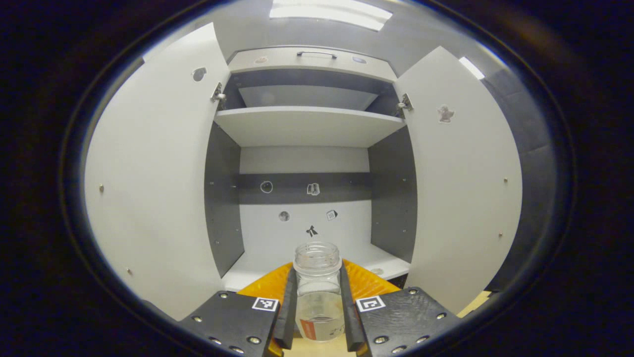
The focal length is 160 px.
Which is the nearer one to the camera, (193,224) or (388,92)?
(193,224)

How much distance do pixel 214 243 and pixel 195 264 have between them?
113 millimetres

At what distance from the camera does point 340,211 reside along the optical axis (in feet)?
1.934

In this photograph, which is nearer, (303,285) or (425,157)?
(303,285)

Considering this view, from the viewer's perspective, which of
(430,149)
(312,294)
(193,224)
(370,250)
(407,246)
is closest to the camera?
(312,294)

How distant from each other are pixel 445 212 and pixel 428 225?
64 millimetres

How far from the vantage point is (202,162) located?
261 mm

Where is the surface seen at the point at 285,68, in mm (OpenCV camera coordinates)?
(-88, -361, 334)

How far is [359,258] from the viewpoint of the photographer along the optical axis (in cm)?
46.4

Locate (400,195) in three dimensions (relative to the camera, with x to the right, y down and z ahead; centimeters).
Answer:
(25.2, 4.9, 42.2)

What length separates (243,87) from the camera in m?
0.393

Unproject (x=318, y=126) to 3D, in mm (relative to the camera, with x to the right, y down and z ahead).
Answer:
(6, -174, 419)

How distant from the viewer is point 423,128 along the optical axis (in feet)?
0.980

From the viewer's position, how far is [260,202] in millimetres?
546

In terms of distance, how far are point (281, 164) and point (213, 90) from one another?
0.380 meters

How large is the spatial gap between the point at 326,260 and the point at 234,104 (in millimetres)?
511

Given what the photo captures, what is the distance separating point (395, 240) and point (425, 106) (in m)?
0.452

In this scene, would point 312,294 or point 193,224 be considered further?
point 193,224

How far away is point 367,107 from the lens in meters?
0.559

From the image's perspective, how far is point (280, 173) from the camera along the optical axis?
0.567 m

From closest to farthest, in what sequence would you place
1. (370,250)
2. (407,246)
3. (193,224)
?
(193,224), (407,246), (370,250)

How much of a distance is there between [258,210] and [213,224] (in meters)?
0.234

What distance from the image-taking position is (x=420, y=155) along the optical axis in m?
0.326
